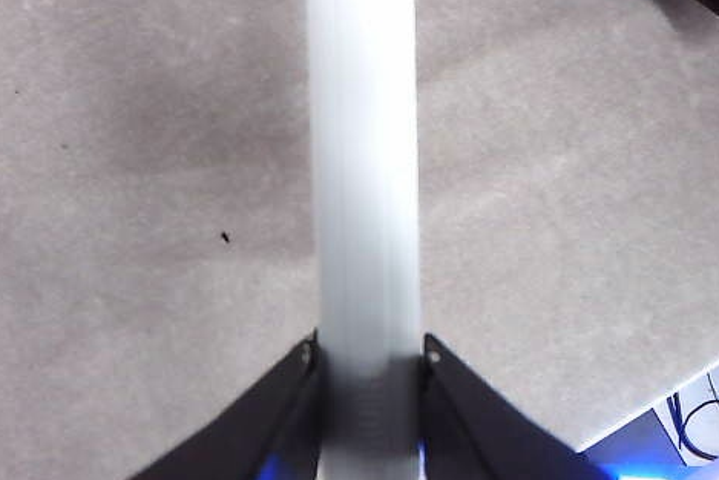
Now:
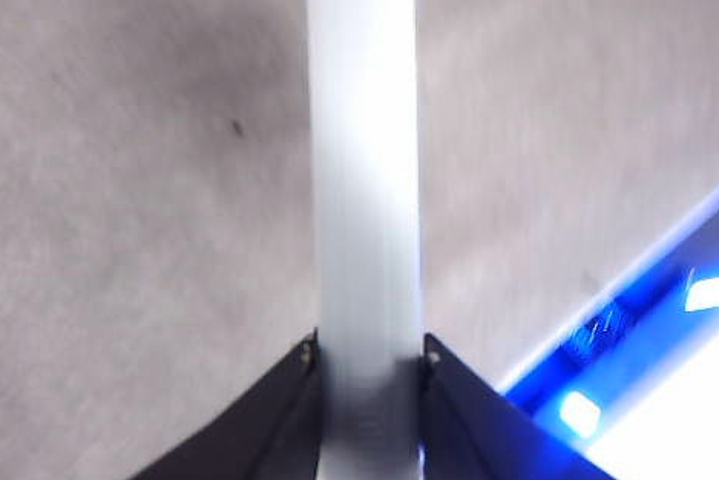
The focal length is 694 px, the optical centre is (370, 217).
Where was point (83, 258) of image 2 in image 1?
[39, 325]
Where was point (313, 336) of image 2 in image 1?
on the gripper
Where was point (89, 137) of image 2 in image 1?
[81, 210]
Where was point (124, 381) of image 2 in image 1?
[44, 459]
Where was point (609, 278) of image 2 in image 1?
hidden
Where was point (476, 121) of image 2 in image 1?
[443, 285]
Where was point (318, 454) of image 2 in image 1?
on the gripper
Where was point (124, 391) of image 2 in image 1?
[41, 470]
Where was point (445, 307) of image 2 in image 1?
hidden
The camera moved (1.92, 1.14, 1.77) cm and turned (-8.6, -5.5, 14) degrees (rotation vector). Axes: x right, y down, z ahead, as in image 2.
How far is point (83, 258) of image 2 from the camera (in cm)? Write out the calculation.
In image 1: (39, 325)
Lens distortion: small
Corrected for the turn = (39, 325) rotated by (8.6, 5.5, -14) degrees = (143, 283)
Shift in x = 143 - 83 = 60 px
Pixels from centre = 143 - 370 = -227 px
Depth = (focal length * move right - pixels from centre * move ahead) / shift = (694 * 1.92 - (-227) * 1.77) / 60 = (1332.48 - (-401.79)) / 60 = 1734.27 / 60 = 28.9 cm
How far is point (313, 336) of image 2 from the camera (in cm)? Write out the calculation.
In image 1: it moves with the camera, so can't triangulate
Estimated depth: about 12.9 cm
